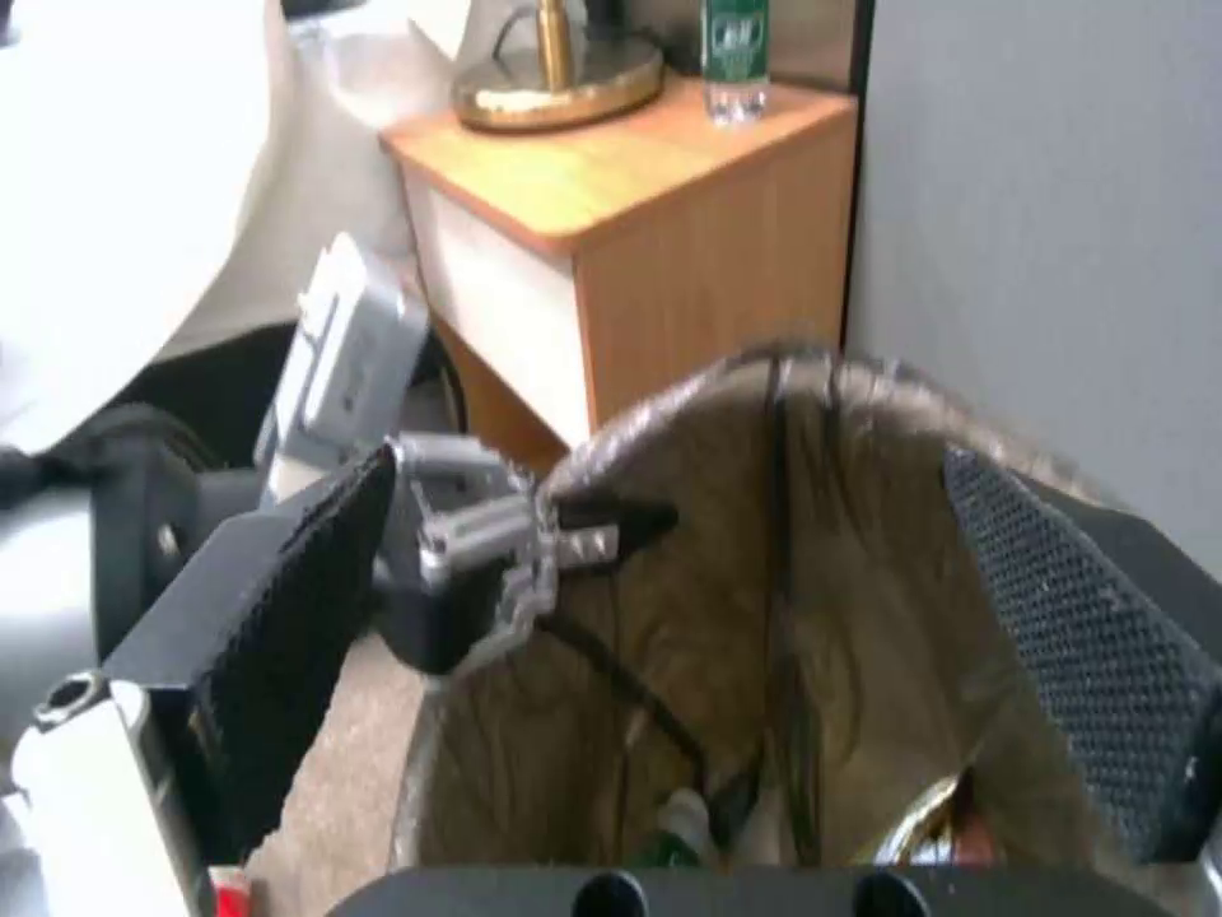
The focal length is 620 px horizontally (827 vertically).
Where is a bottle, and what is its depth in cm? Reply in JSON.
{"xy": [727, 74], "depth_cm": 54.2}
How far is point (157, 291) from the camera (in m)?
0.561
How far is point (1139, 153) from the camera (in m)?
0.417
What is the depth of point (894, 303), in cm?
61.5
